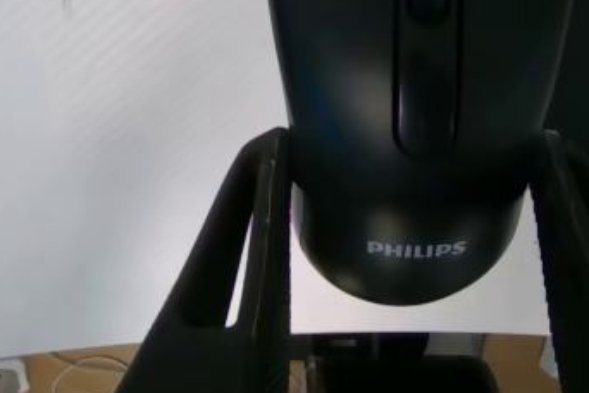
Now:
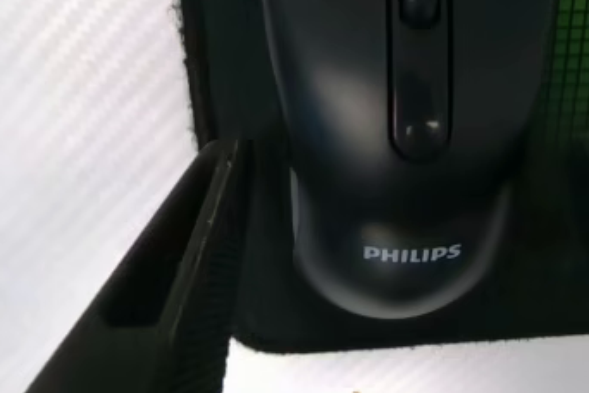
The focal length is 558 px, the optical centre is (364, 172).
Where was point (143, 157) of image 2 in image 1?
hidden
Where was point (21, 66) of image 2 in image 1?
out of view
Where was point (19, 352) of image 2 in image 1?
hidden
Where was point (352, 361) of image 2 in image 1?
hidden
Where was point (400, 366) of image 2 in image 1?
hidden
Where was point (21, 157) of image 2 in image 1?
hidden
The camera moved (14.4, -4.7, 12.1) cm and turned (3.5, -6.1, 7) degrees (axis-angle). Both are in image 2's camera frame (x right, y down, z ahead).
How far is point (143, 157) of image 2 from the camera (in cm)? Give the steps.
In image 1: hidden, so can't triangulate
Depth by eye ≈ 14.0 cm
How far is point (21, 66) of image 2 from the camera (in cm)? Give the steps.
In image 1: out of view, so can't triangulate
Depth by eye ≈ 13.0 cm
